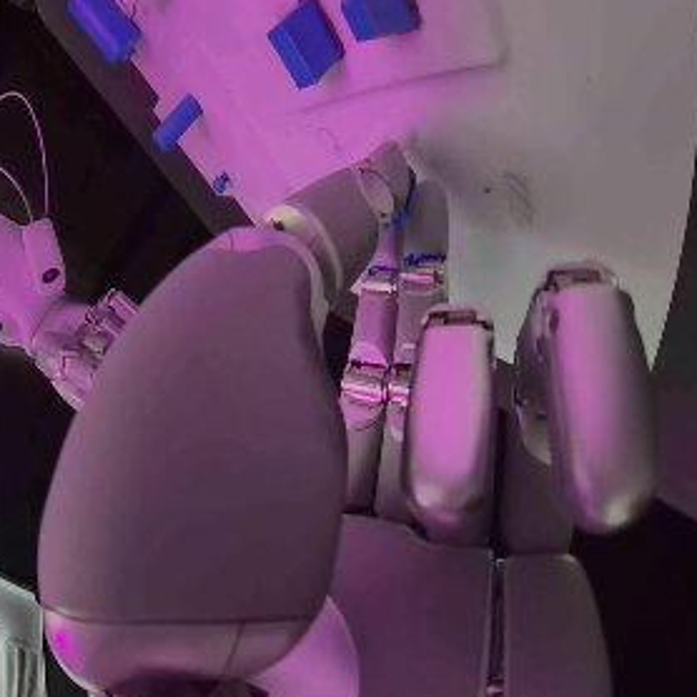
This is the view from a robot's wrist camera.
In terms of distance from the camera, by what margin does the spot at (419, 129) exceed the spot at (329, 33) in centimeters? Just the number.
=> 2.5
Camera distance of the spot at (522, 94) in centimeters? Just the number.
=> 8.6
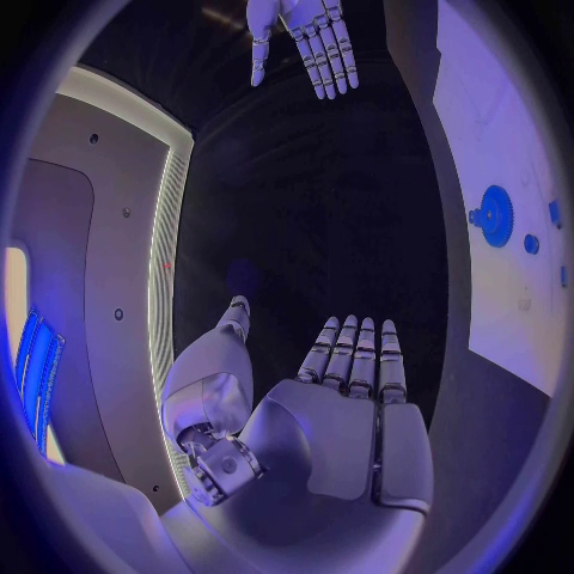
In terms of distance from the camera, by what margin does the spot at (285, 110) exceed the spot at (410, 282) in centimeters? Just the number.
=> 28.0
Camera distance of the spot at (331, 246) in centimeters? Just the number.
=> 60.2
